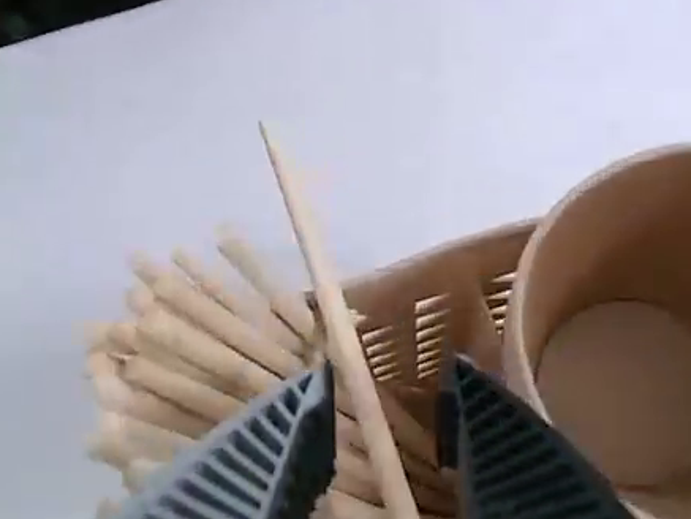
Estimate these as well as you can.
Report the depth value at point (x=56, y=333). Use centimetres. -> Maybe 32.2 cm.
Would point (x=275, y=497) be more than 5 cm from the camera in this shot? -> yep
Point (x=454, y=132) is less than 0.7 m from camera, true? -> yep
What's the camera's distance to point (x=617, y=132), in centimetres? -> The camera is 33.1 cm from point (x=617, y=132).
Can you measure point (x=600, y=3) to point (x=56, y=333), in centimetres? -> It's about 30.3 cm.
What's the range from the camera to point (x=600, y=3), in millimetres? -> Point (x=600, y=3) sits about 353 mm away.
